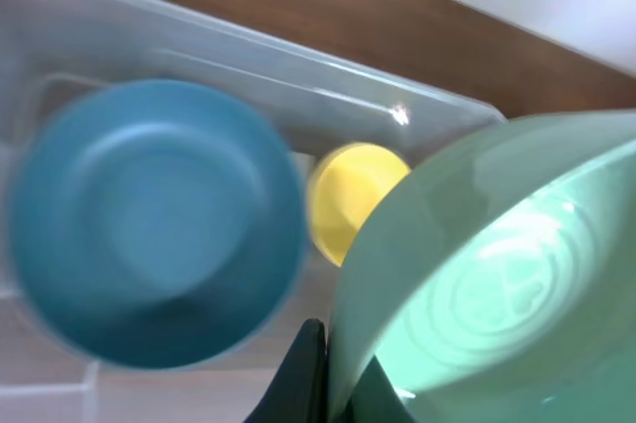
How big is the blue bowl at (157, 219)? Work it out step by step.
Actual size: about 19.7 cm
Edge pixels: (140, 81), (172, 366)
Size in pixels = sqrt((172 - 140)^2 + (366 - 81)^2) = 287 px
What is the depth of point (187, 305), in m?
0.328
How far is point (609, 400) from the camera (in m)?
0.128
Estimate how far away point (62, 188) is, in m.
0.292
